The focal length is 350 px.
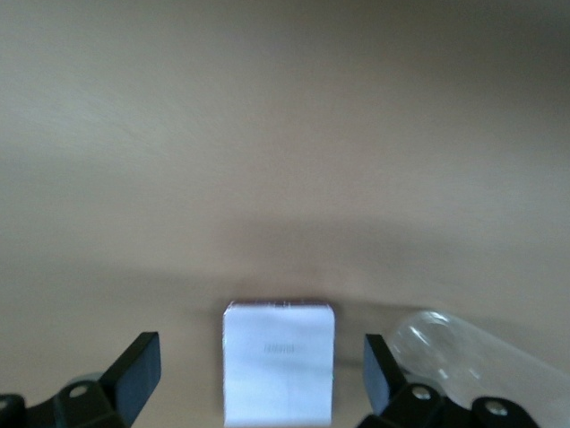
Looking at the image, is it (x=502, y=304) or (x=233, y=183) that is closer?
(x=233, y=183)

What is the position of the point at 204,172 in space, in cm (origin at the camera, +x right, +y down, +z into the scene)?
(-5.4, -2.8, 23.6)

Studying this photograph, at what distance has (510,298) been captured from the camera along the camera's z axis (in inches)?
10.32

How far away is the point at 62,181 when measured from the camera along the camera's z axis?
0.229m

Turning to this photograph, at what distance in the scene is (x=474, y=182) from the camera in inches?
9.92

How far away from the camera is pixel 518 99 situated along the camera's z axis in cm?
24.9

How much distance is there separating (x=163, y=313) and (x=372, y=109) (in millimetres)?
204

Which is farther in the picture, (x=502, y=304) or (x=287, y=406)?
(x=502, y=304)

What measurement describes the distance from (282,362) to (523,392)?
0.650ft

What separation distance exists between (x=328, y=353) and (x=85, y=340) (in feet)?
0.553

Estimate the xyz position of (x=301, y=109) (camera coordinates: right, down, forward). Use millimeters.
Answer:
(11, -72, 237)

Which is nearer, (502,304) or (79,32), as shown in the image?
(79,32)

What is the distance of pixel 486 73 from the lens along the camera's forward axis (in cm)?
24.5

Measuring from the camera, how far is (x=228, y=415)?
0.780ft

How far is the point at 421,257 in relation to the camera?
0.832ft

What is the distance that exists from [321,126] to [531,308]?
21.4cm

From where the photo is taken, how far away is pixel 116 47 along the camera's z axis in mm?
225
